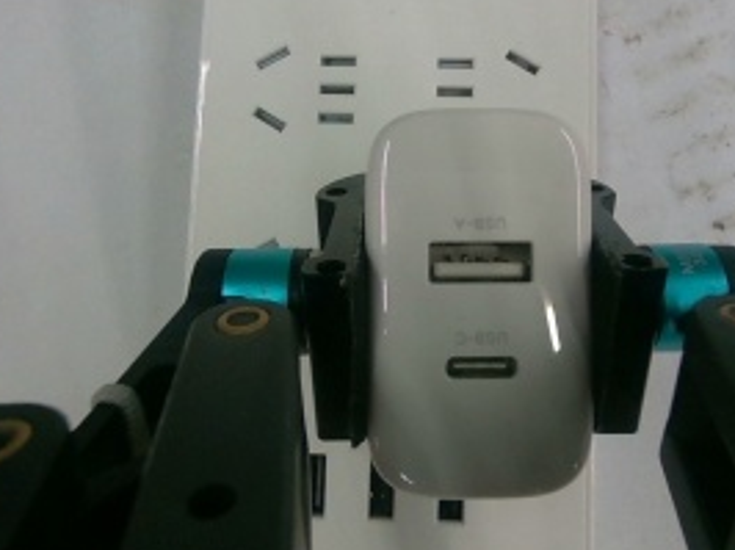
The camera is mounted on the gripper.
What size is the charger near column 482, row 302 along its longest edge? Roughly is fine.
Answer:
About 60 mm.
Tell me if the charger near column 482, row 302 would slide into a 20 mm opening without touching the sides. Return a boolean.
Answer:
false
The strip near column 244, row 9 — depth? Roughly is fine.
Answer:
The camera is 131 mm from the strip near column 244, row 9.
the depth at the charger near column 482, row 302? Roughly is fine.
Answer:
That's 93 mm.
